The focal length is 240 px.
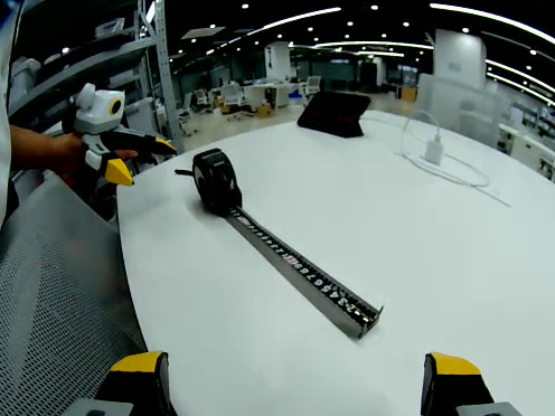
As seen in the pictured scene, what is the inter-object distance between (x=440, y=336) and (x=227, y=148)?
596 mm

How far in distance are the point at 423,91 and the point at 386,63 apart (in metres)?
5.233

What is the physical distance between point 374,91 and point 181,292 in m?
6.186

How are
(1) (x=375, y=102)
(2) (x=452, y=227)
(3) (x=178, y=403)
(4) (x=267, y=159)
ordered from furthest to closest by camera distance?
(1) (x=375, y=102), (4) (x=267, y=159), (2) (x=452, y=227), (3) (x=178, y=403)

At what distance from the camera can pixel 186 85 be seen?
15.799 ft

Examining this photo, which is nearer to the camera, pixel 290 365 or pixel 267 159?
pixel 290 365

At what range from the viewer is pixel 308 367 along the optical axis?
0.148 m

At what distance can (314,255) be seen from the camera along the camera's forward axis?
0.825ft

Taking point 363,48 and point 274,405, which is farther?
point 363,48

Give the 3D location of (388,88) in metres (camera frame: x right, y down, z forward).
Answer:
(2.629, -3.036, 4.853)

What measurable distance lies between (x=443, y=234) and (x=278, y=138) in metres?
0.491

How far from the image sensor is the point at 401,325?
166 millimetres

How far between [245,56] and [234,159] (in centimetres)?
594.8

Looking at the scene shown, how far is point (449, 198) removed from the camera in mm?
336

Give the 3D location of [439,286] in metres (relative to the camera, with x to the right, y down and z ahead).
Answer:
(0.167, 0.078, 0.194)

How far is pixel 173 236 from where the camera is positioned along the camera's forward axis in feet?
0.996

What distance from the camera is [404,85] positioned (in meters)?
4.567

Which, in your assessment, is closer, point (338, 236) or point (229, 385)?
point (229, 385)

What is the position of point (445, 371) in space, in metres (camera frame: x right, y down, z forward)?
(0.071, 0.068, 0.063)

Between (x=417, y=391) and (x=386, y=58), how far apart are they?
6535 mm

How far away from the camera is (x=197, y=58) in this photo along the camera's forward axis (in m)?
4.677

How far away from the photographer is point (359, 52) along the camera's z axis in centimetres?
487.5

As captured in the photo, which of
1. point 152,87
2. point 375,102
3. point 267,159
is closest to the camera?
point 267,159
